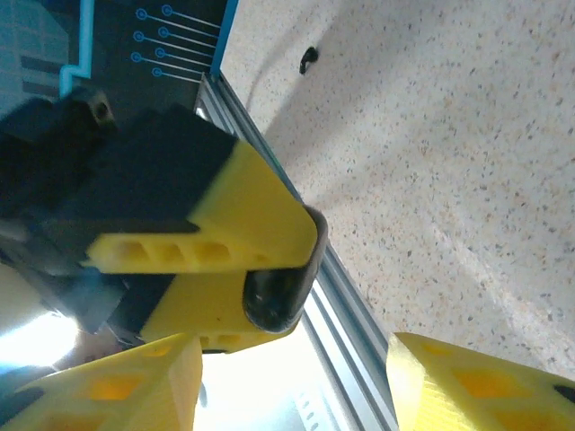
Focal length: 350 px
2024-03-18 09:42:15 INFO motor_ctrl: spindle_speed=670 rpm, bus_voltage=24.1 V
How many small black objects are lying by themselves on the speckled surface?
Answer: There is one.
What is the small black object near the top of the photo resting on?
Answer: the speckled surface
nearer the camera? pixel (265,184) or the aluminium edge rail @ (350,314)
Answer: Pixel (265,184).
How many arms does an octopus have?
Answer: eight
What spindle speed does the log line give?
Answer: 670 rpm
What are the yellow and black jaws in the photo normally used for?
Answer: They are used for gripping and holding objects.
